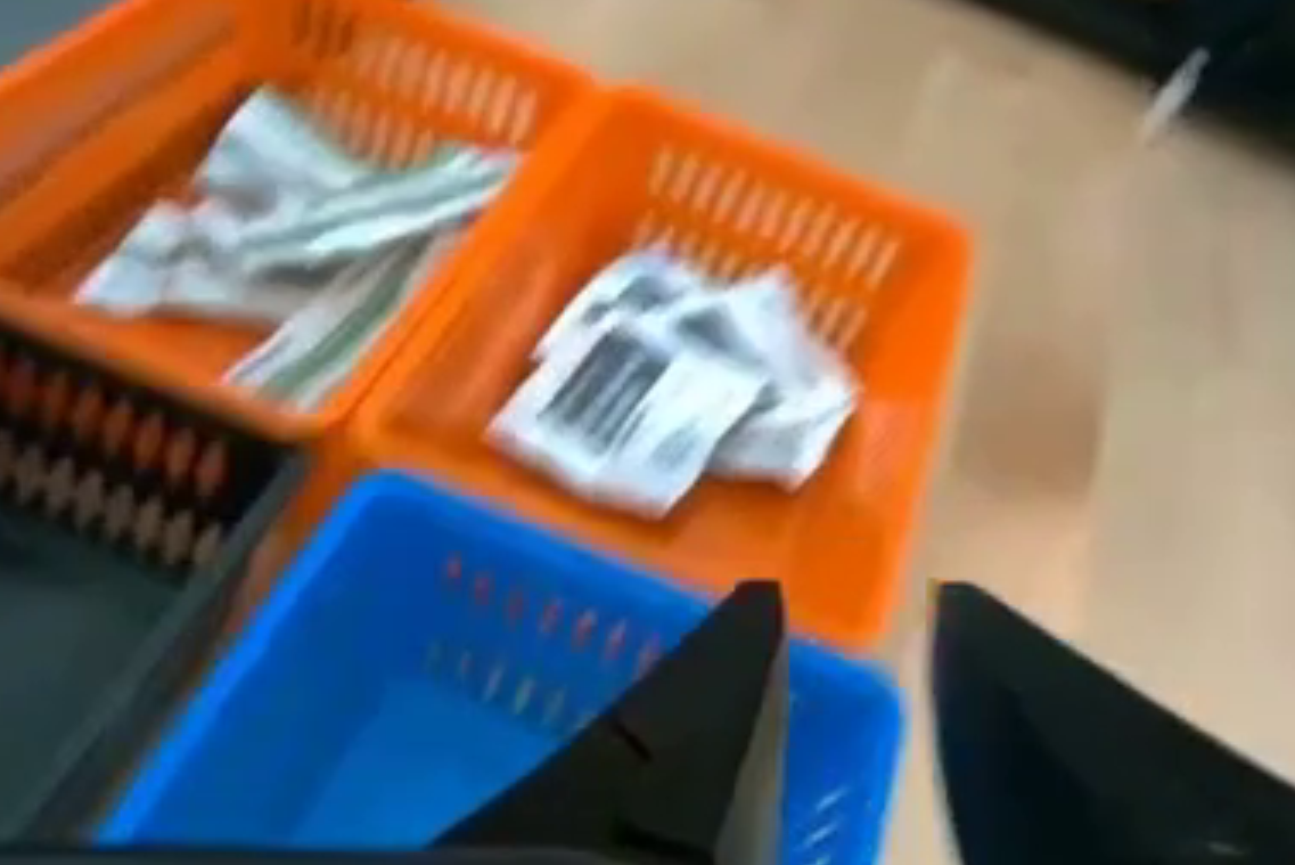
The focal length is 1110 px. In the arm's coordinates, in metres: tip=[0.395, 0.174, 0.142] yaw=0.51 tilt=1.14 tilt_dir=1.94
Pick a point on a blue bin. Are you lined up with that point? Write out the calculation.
Blue bin: pixel (449, 634)
Where the gripper would land, going straight down: below the image
Gap right in the image: about -0.041 m
Gap up in the image: about 0.070 m
Image right, in the arm's axes = (cos(yaw), sin(yaw)) = (cos(0.51), sin(0.51)) = (0.873, 0.488)
Image up, in the arm's axes = (-sin(yaw), cos(yaw)) = (-0.488, 0.873)
Move = gap right * image right + gap up * image up = -0.041 * (0.873, 0.488) + 0.070 * (-0.488, 0.873) = (-0.070, 0.041) m
Goal = tip + move = (0.395, 0.174) + (-0.070, 0.041) = (0.325, 0.215) m
Distance to move = sqrt((-0.070)^2 + 0.041^2) = 0.081 m
Lined up (within 0.02 m)? 0.081 >= 0.02, so no
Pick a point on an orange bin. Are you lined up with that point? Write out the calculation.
Orange bin: pixel (654, 176)
Where the gripper would land, going straight down: below the image
Gap right in the image: about -0.012 m
Gap up in the image: about 0.219 m
Image right, in the arm's axes = (cos(yaw), sin(yaw)) = (cos(0.51), sin(0.51)) = (0.873, 0.488)
Image up, in the arm's axes = (-sin(yaw), cos(yaw)) = (-0.488, 0.873)
Move = gap right * image right + gap up * image up = -0.012 * (0.873, 0.488) + 0.219 * (-0.488, 0.873) = (-0.117, 0.185) m
Goal = tip + move = (0.395, 0.174) + (-0.117, 0.185) = (0.278, 0.359) m
Distance to move = sqrt((-0.117)^2 + 0.185^2) = 0.219 m
Lined up (within 0.02 m)? 0.219 >= 0.02, so no
